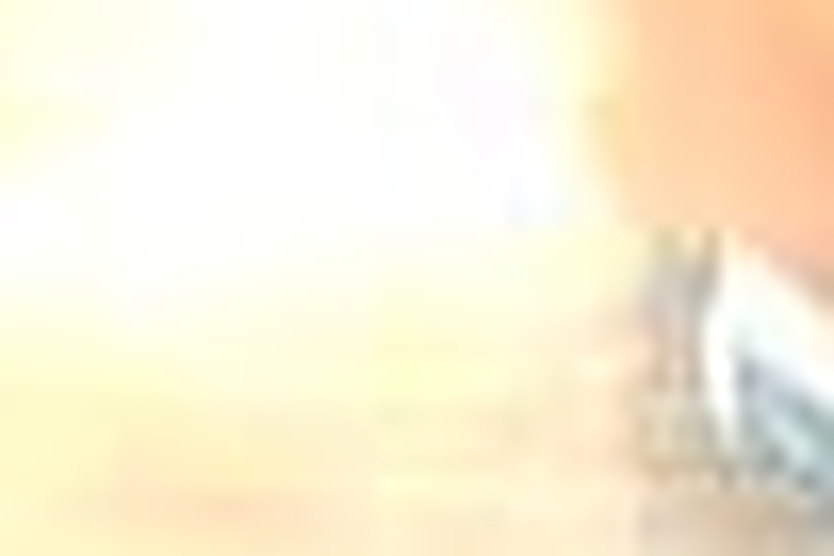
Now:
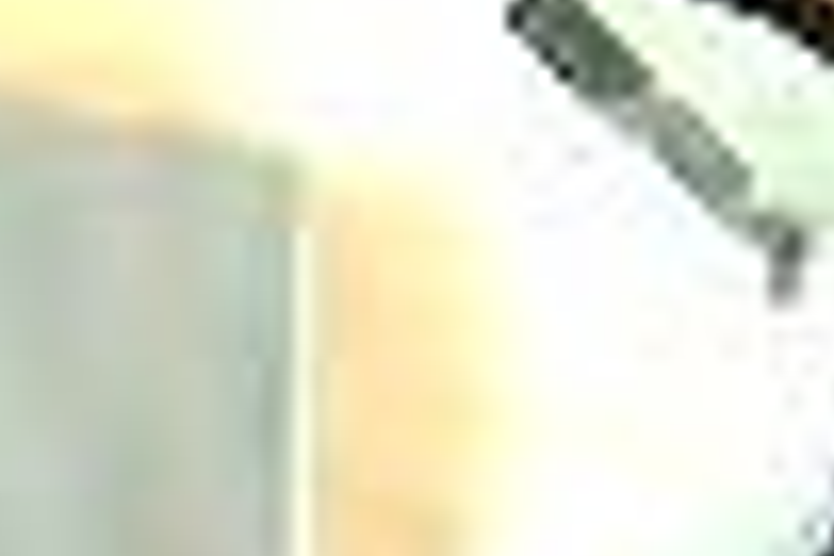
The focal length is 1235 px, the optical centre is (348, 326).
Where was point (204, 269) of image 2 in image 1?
out of view
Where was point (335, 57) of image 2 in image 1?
out of view
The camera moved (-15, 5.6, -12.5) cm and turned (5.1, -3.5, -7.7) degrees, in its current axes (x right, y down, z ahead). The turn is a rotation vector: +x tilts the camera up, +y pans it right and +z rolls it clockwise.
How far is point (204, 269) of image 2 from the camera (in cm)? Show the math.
In image 1: out of view, so can't triangulate
Estimated depth ~ 35.8 cm
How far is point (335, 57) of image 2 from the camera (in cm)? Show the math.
In image 1: out of view, so can't triangulate
Estimated depth ~ 39.0 cm
